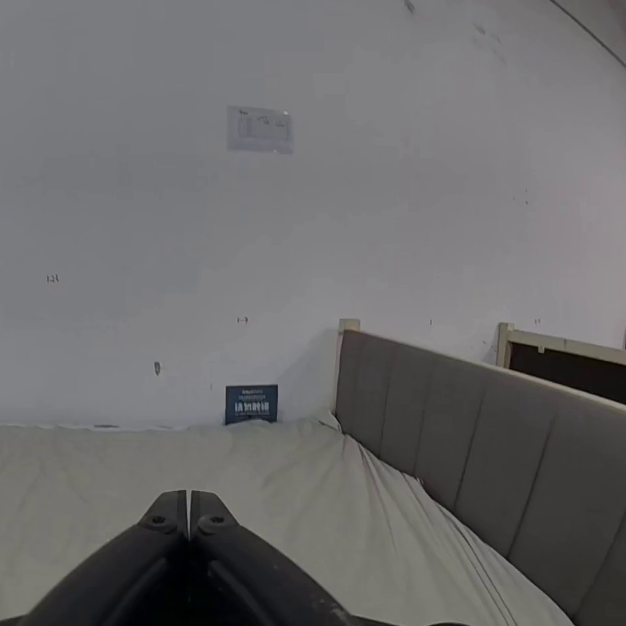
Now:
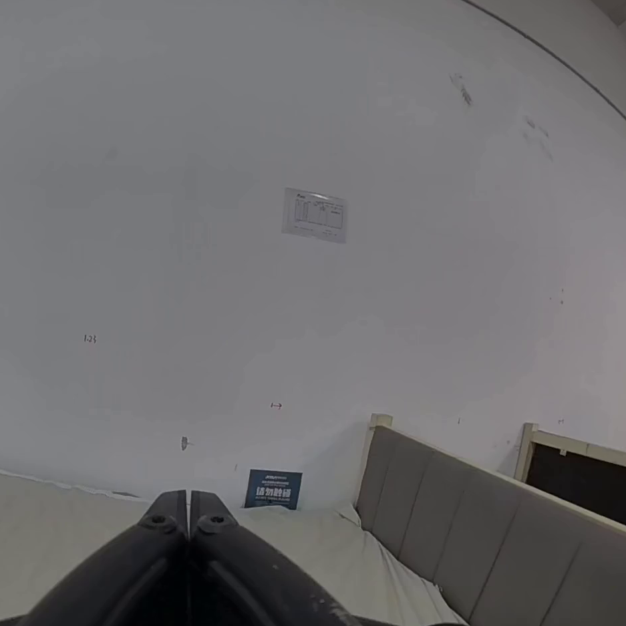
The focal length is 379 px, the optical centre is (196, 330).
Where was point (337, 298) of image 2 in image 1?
[290, 209]
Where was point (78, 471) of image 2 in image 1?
[60, 411]
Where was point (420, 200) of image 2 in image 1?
[367, 107]
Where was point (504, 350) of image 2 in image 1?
[469, 250]
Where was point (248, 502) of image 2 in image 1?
[228, 419]
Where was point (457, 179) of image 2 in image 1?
[405, 85]
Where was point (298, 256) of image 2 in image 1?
[247, 171]
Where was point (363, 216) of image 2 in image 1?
[309, 126]
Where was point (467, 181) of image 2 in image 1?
[415, 87]
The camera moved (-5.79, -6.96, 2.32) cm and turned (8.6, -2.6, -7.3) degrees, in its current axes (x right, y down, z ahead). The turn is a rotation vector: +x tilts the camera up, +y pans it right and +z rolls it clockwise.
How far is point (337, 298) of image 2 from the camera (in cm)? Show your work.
In image 1: (290, 209)
Lens distortion: too large to triangulate
Depth by eye ≈ 119.1 cm
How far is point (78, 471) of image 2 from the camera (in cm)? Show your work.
In image 1: (60, 411)
Lens distortion: too large to triangulate
Depth by eye ≈ 114.2 cm
